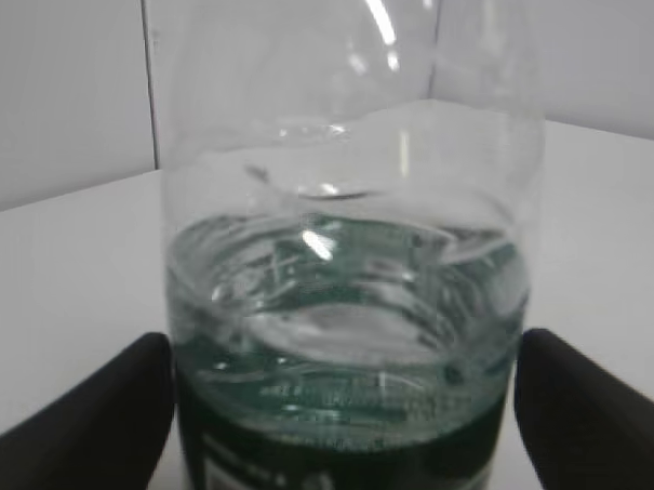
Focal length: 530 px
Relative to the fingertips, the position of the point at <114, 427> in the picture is lower.
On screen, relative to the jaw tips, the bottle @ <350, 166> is higher.
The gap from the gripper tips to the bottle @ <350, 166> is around 31.2cm.
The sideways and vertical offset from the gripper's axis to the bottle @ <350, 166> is 0.9cm to the right and 4.1cm down.
